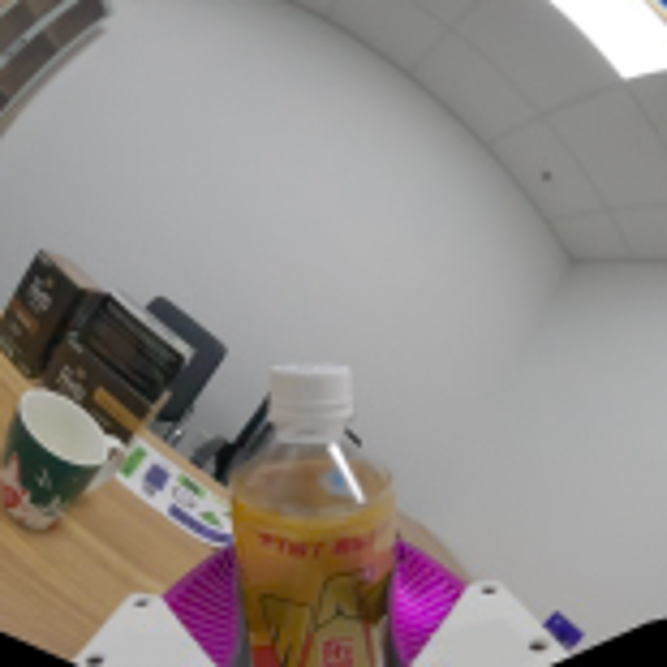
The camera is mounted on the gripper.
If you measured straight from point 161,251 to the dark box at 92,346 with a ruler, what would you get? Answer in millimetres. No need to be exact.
1262 mm
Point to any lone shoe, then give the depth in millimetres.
I'd need a view that shows the lone shoe, and this one doesn't.
